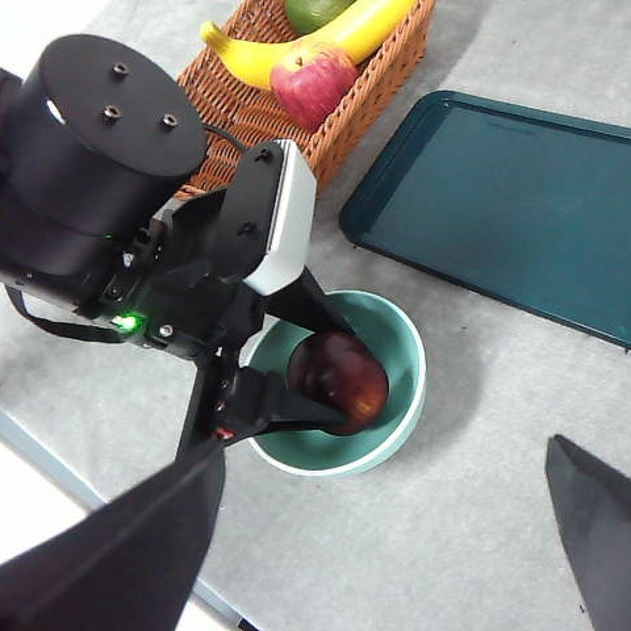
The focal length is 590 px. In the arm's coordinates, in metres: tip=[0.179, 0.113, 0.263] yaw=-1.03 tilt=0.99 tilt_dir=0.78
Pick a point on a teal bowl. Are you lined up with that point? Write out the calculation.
Teal bowl: pixel (324, 454)
Spot straight below the gripper: (533, 606)
Gap right in the image ~ -0.107 m
Gap up in the image ~ 0.078 m
Image right, in the arm's axes = (cos(yaw), sin(yaw)) = (cos(-1.03), sin(-1.03)) = (0.515, -0.857)
Image up, in the arm's axes = (-sin(yaw), cos(yaw)) = (0.857, 0.515)
Move = gap right * image right + gap up * image up = -0.107 * (0.515, -0.857) + 0.078 * (0.857, 0.515) = (0.012, 0.132) m
Target = tip + move = (0.179, 0.113) + (0.012, 0.132) = (0.191, 0.245) m
Length of the move = sqrt(0.012**2 + 0.132**2) = 0.133 m
Lined up (within 0.02 m)? 0.133 >= 0.02, so no
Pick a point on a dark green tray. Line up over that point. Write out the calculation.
Dark green tray: pixel (589, 224)
Spot straight below the gripper: (533, 606)
Gap right in the image ~ 0.069 m
Gap up in the image ~ 0.236 m
Image right, in the arm's axes = (cos(yaw), sin(yaw)) = (cos(-1.03), sin(-1.03)) = (0.515, -0.857)
Image up, in the arm's axes = (-sin(yaw), cos(yaw)) = (0.857, 0.515)
Move = gap right * image right + gap up * image up = 0.069 * (0.515, -0.857) + 0.236 * (0.857, 0.515) = (0.238, 0.062) m
Target = tip + move = (0.179, 0.113) + (0.238, 0.062) = (0.417, 0.175) m
Length of the move = sqrt(0.238**2 + 0.062**2) = 0.246 m
Lined up before the move (within 0.02 m)? 0.246 >= 0.02, so no
